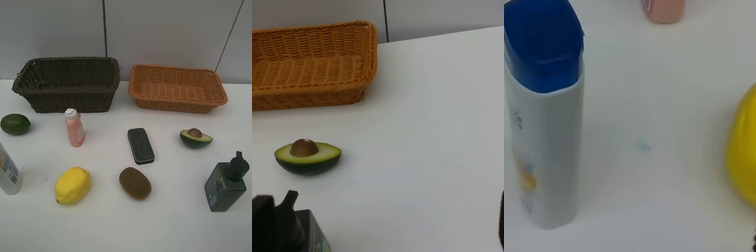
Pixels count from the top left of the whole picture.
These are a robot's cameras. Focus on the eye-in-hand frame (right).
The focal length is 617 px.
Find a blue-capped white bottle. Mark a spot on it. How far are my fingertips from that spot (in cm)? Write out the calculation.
Where the fingertips would meet: pixel (575, 203), depth ≈ 12.4 cm
Blue-capped white bottle: pixel (546, 109), depth ≈ 26.9 cm
Ahead = object depth − fingertip depth = 26.9 − 12.4 = 14.5 cm
Right of the fingertips ≈ -0.9 cm
Down from the fingertips ≈ -0.6 cm
Straight-line distance = √(ahead² + right² + down²) = √(14.5² + (-0.9)² + (-0.6)²) = 14.5 cm
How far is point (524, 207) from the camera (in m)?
0.396
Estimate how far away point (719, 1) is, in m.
0.504
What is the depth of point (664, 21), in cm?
48.6
